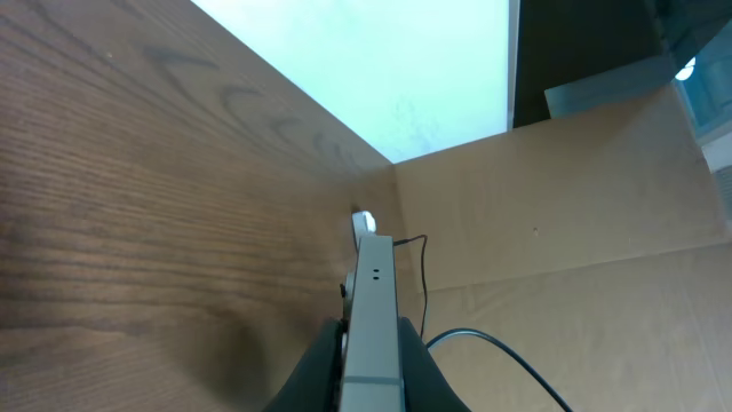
Q: What's the range from the camera to pixel (286, 324)? A rough figure will do.
A: approx. 46 cm
Q: What is the distance between the camera and pixel (647, 362)? A rough figure will do.
A: approx. 88 cm
Q: Depth reading at pixel (353, 145)? A rough figure will do.
A: approx. 87 cm
Q: pixel (678, 147) or pixel (182, 294) nearer to camera
A: pixel (182, 294)
Q: Give me the depth of pixel (621, 324). A rough figure will do.
A: approx. 91 cm
Q: What's the camera's distance to pixel (275, 279)? A rough figure will do.
A: approx. 46 cm
